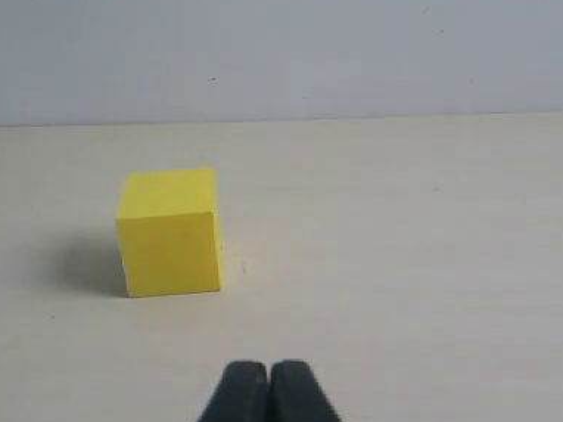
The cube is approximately 5.8 cm in width.
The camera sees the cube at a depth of 41.6 cm.
